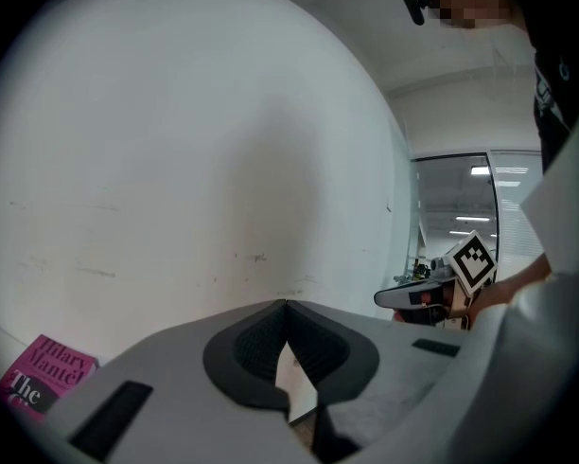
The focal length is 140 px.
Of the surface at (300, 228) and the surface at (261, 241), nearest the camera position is the surface at (261, 241).
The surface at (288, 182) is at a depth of 320 mm.
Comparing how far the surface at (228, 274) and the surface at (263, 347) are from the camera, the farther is the surface at (228, 274).
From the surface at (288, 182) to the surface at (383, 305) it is 310 mm.
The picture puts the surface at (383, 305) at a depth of 196 mm.
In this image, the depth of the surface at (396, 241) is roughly 933 mm.
